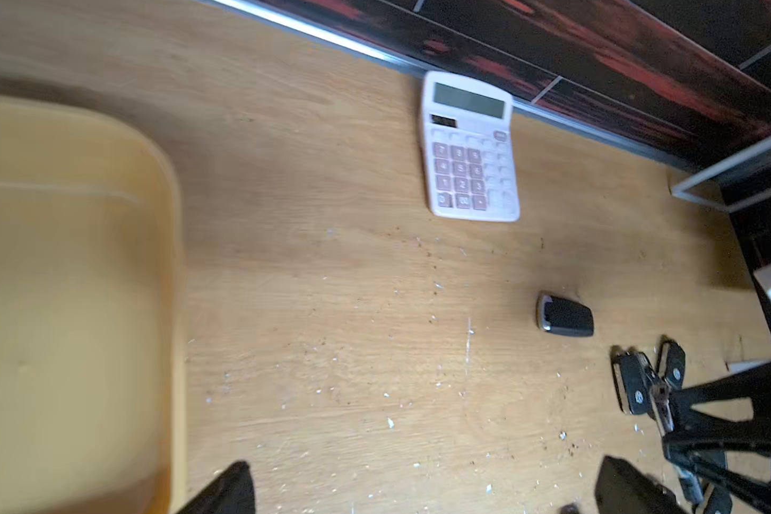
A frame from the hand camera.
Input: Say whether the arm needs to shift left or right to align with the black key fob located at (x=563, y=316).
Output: Right.
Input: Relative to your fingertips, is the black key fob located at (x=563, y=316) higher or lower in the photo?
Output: Higher.
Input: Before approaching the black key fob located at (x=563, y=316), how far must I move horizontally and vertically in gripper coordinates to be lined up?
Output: Right: 6.3 in and down: 5.3 in.
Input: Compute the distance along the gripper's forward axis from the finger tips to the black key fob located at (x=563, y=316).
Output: 11.0 in.
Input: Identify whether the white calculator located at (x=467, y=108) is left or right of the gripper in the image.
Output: Right.
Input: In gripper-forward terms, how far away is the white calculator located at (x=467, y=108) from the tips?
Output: 15.2 in.
